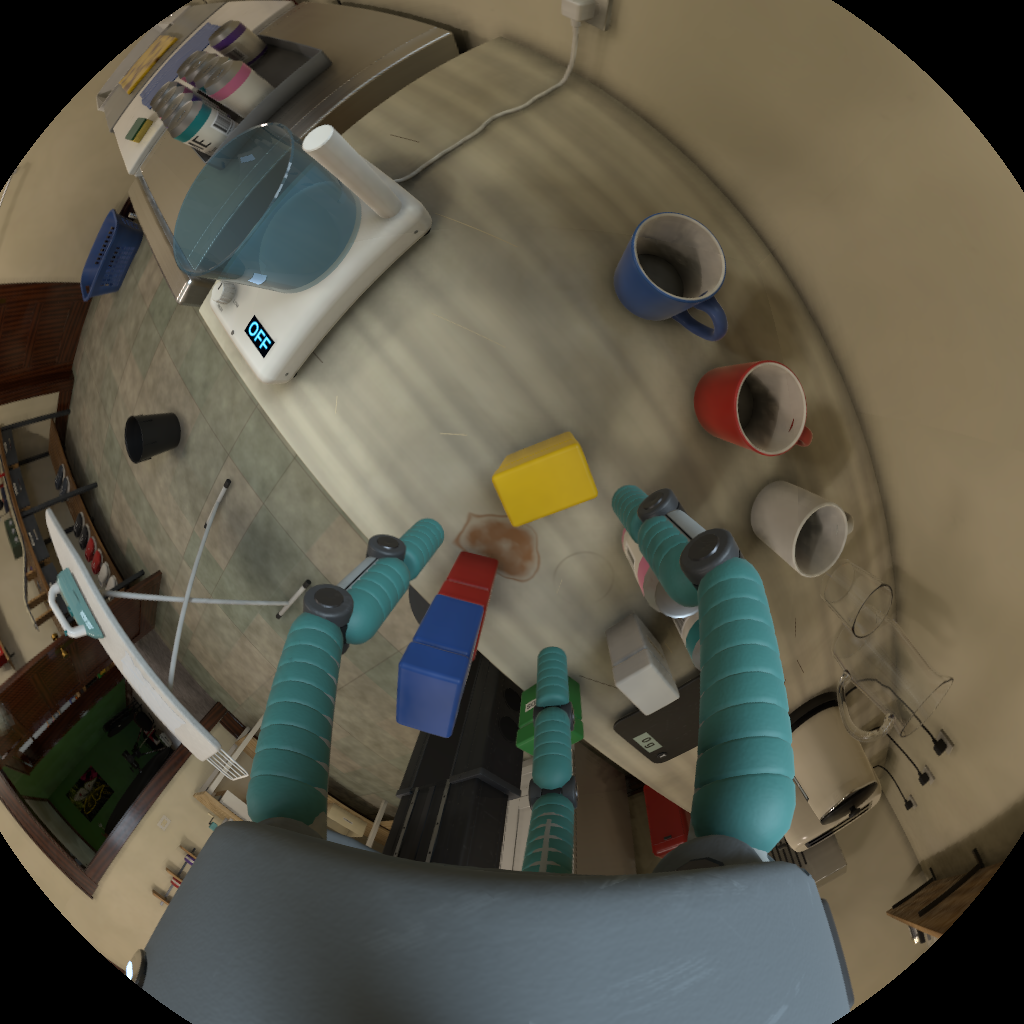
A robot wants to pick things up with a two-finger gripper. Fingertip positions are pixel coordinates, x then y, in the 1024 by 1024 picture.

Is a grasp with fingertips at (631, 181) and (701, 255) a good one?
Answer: No

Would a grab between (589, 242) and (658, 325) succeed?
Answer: No

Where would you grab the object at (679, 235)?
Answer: [[615, 256], [681, 317]]

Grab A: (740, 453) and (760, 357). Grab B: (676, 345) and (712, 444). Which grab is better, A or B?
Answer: A

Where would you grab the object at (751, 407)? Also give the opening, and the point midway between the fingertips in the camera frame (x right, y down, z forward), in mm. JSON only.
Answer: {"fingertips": [[750, 456], [755, 356]], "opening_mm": 90, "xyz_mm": [214, -93, 263]}

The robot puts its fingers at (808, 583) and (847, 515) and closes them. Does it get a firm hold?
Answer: No

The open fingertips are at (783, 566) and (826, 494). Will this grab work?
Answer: Yes

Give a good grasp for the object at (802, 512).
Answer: [[784, 566], [824, 492]]

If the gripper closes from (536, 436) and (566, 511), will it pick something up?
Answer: Yes

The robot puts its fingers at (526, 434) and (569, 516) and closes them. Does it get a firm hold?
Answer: Yes

